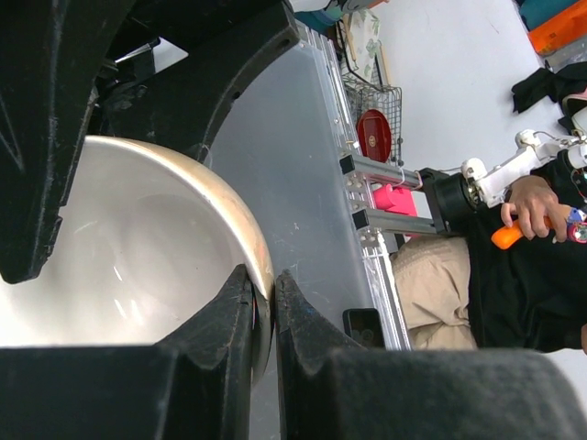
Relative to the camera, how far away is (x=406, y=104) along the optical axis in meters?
2.306

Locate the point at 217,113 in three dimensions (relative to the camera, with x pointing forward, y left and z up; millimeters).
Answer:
(177, 34, 48)

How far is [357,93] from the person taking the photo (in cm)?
217.4

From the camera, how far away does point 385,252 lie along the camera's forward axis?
0.750m

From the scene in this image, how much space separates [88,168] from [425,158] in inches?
87.97

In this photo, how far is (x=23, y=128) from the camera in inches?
4.14

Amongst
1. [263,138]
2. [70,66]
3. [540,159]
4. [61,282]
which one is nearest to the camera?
[70,66]

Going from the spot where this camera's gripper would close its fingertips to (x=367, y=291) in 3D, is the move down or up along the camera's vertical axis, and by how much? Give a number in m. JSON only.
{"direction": "down", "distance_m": 0.102}

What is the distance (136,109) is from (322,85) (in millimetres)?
654

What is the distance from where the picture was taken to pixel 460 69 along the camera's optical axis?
2.125 m

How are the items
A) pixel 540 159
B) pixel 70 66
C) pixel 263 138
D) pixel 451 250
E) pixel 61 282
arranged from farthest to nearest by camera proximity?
pixel 451 250
pixel 540 159
pixel 263 138
pixel 61 282
pixel 70 66

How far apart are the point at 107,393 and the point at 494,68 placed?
92.82 inches

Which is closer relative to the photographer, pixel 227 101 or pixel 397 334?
pixel 227 101

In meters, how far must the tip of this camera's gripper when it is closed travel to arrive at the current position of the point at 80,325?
0.089

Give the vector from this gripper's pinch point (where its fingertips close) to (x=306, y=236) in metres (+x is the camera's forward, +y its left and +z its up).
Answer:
(0.462, -0.031, -0.006)

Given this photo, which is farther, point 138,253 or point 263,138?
point 263,138

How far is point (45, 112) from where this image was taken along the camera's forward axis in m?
0.101

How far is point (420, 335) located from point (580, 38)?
179.9 cm

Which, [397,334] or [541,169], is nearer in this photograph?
[397,334]

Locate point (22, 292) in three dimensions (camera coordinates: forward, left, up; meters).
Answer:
(0.152, 0.110, -0.029)

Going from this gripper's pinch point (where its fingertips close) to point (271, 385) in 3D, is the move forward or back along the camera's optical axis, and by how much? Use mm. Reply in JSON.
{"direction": "forward", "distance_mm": 326}

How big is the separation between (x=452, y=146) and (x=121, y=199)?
7.159ft

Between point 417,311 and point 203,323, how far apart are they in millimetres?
825

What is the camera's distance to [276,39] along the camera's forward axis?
0.169 metres

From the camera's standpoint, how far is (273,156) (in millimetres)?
618

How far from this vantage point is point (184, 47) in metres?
0.175

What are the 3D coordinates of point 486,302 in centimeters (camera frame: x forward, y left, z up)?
(93.3, -44.3, -18.9)
